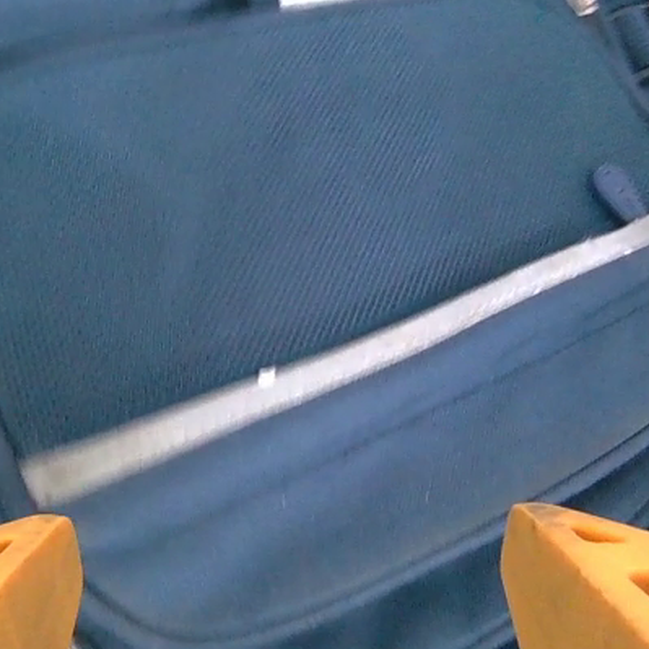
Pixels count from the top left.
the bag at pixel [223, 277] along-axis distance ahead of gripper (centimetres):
7.5
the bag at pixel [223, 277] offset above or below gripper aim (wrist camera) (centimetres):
up 0.9
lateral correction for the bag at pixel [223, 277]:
left
